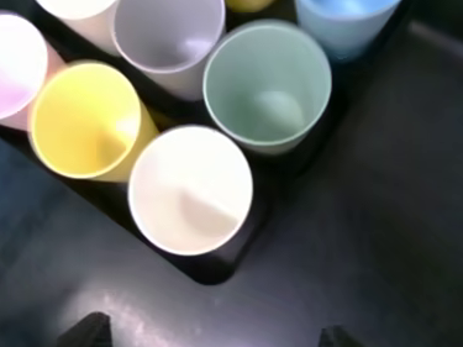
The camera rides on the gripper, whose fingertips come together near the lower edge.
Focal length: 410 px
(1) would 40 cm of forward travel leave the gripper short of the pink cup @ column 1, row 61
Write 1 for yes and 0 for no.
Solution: 0
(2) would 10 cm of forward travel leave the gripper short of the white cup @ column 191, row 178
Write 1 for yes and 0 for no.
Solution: 1
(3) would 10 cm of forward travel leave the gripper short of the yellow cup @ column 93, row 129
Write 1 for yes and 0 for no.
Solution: 1
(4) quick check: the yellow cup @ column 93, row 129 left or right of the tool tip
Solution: left
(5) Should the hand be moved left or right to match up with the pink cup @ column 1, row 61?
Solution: left
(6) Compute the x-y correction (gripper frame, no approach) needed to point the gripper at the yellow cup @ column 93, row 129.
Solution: left by 9.5 cm / down by 2.2 cm
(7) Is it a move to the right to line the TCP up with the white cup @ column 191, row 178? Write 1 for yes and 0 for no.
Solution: 0
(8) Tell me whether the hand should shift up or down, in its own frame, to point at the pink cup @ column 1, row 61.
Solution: up
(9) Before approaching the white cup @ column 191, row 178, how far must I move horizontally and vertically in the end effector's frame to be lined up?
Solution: left by 1.7 cm / down by 3.7 cm
